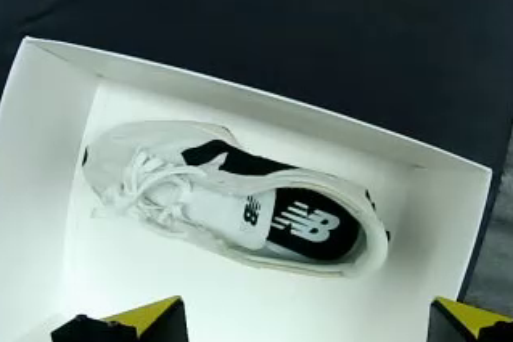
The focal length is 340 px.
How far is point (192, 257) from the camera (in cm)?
33.7
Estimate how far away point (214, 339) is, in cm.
34.0
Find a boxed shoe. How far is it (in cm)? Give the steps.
Pixel: (230, 207)
Opposite edges: (216, 253), (253, 155)
Size in pixels = √((253 − 216)² + (253 − 155)²) = 105 px
Physical size ≈ 8.6 cm
Distance = focal length × physical size / size in pixels = 340 × 8.6 / 105 = 27.8 cm
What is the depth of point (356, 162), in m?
0.34
